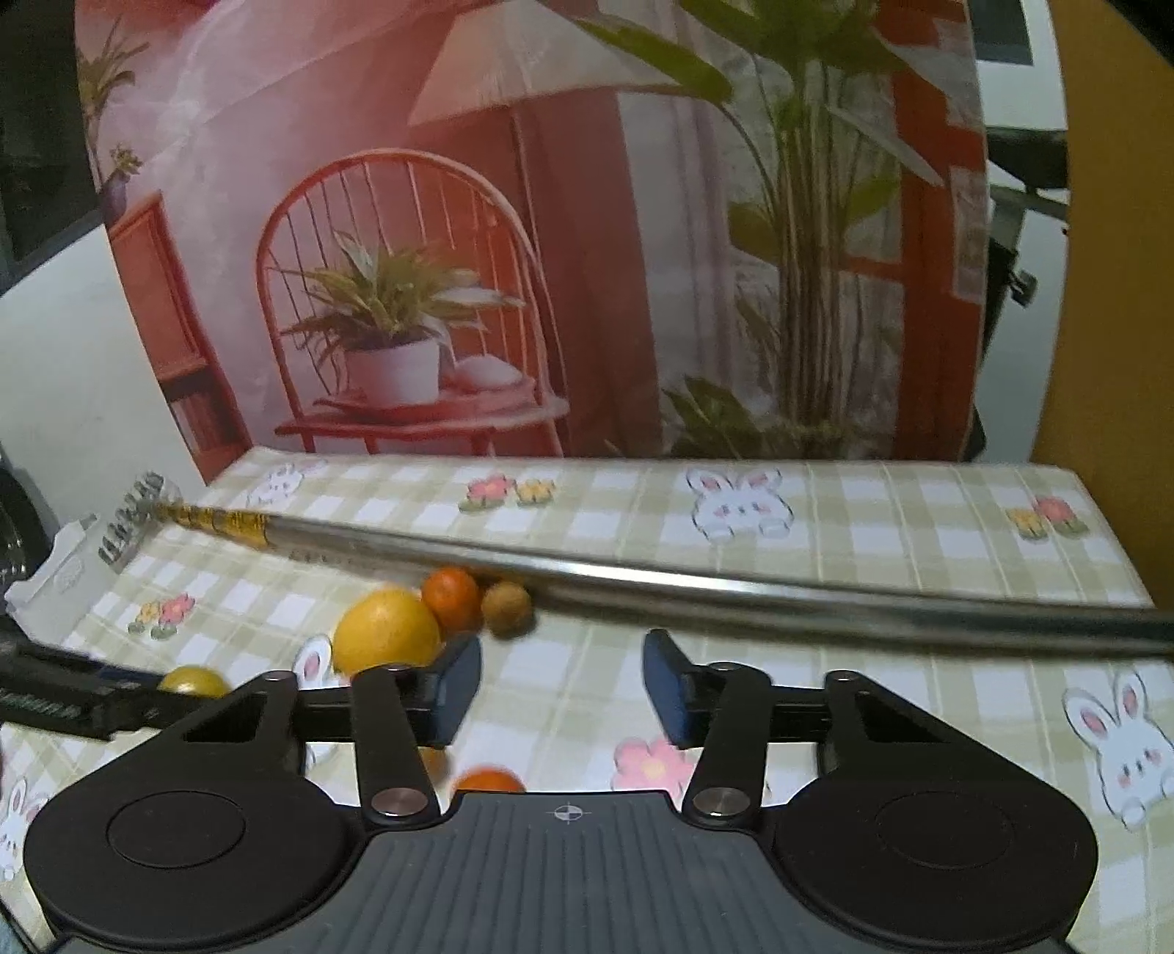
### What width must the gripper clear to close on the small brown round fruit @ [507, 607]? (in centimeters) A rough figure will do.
about 3 centimeters

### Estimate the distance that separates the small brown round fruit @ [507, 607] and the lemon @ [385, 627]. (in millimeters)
about 73 millimeters

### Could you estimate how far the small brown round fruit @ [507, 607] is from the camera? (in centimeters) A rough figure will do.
about 32 centimeters

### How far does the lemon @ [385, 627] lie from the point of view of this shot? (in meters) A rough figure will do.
about 0.28 meters

